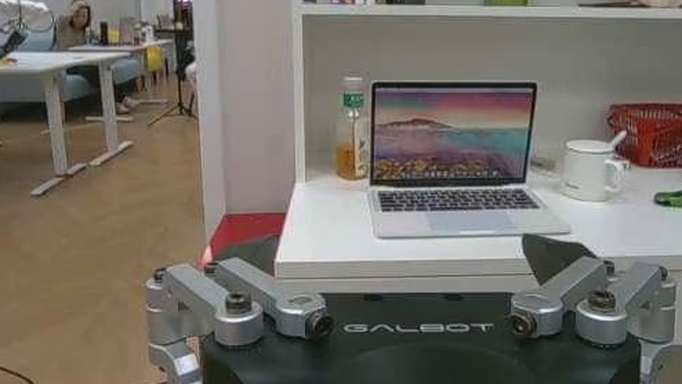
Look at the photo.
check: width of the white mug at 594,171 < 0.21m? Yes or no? Yes
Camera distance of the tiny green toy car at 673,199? ~96.0cm
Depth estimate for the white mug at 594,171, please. ~97.0cm
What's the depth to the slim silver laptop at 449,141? ~99.7cm
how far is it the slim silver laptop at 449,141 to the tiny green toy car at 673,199 ~40.8cm
